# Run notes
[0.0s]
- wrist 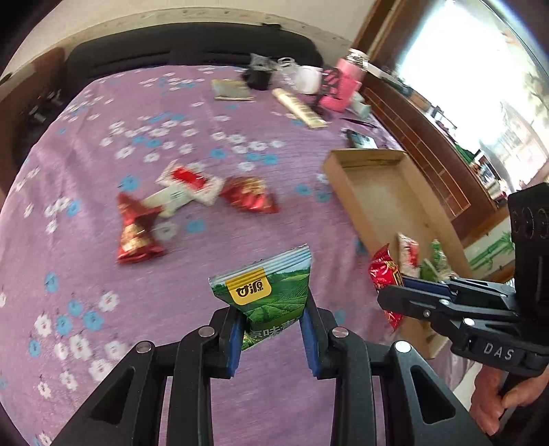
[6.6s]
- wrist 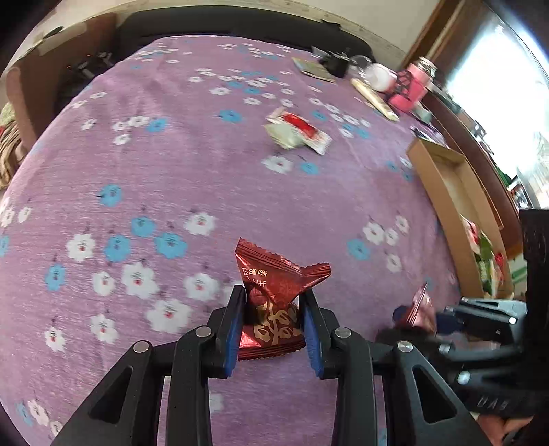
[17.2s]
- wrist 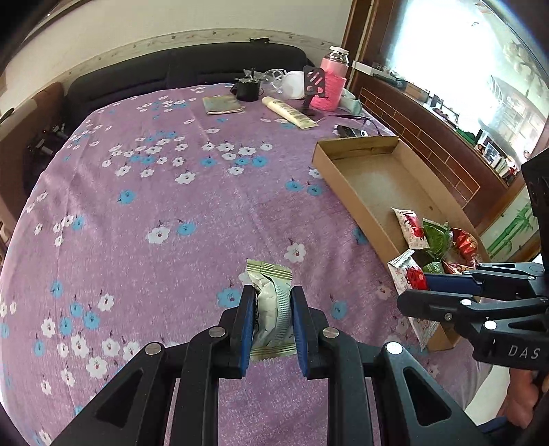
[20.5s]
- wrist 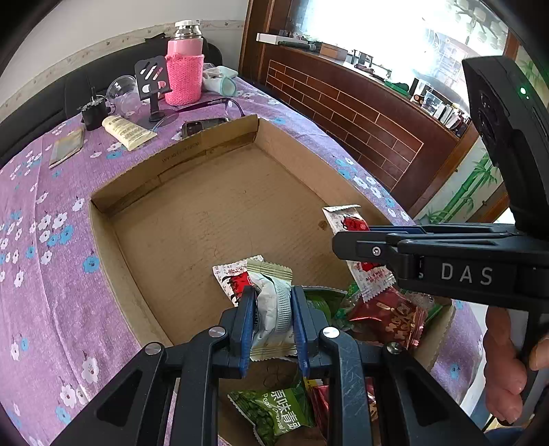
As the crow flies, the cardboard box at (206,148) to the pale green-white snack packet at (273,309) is 0.179 m.
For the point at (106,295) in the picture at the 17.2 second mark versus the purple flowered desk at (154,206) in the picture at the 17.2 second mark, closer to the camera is the point at (106,295) in the picture at the 17.2 second mark.
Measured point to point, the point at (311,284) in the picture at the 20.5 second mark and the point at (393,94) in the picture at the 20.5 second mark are 0.793 m apart.
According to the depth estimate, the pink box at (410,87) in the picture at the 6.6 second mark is 0.337 m from the camera.
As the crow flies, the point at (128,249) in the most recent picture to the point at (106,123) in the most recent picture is 0.290 m.
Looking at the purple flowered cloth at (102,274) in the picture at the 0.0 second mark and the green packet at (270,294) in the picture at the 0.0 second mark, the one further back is the purple flowered cloth.
